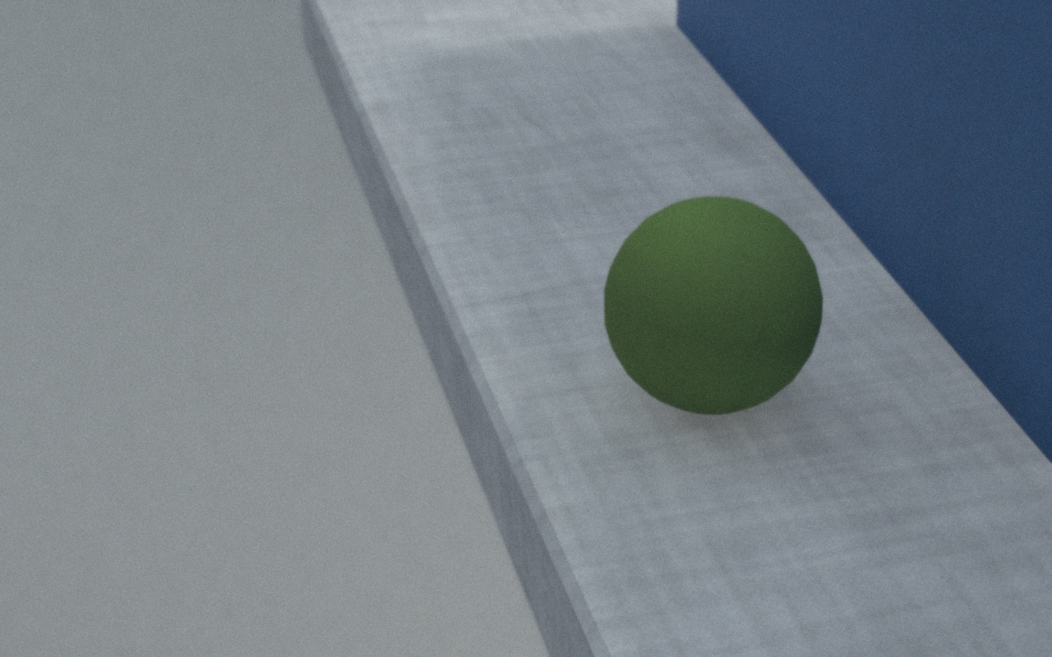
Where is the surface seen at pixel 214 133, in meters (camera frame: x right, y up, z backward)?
(-0.536, 0.335, -2.947)

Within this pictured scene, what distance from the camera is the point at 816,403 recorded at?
344 millimetres

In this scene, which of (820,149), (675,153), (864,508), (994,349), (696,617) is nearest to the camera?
(696,617)

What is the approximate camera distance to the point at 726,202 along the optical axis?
32.9cm

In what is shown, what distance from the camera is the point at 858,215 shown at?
40.6 cm

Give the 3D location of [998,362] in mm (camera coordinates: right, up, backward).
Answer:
(94, -7, -340)

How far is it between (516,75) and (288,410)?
1669 millimetres

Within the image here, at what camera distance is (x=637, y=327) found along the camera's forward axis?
32.3 cm

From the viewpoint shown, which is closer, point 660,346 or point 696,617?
point 696,617

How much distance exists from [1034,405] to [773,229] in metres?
0.060

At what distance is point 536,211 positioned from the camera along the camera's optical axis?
42.8 centimetres

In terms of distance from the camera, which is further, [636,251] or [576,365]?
[576,365]

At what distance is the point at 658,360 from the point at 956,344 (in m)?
0.075

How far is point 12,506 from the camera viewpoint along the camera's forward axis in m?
1.982

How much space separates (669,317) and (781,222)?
3.2 cm

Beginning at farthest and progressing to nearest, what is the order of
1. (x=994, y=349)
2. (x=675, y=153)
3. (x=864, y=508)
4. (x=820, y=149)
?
(x=675, y=153), (x=820, y=149), (x=994, y=349), (x=864, y=508)

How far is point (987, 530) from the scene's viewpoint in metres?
0.305

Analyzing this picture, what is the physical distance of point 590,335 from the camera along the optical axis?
14.65 inches

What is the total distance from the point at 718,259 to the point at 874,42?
9.3 centimetres

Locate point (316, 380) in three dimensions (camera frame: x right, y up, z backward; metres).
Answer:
(-0.270, -0.067, -2.206)

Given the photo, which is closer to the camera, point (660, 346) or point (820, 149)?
point (660, 346)

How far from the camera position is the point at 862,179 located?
40.1 centimetres

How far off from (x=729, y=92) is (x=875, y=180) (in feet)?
0.355
